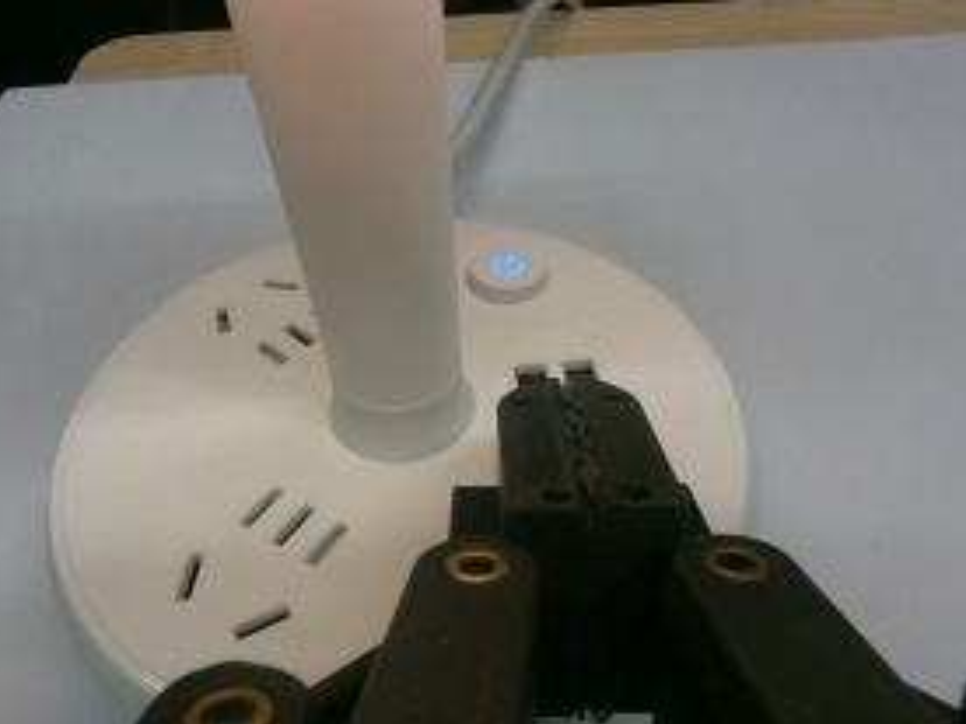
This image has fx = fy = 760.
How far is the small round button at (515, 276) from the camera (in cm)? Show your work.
True span ≈ 1.5 cm
Edges: (470, 276), (547, 276)
Apparent span = 547 - 470 = 77 px
Depth = focal length · true span / apparent span = 760 · 1.5 / 77 = 14.8 cm
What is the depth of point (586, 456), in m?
0.088
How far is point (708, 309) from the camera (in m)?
0.193
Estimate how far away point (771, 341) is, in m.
0.185
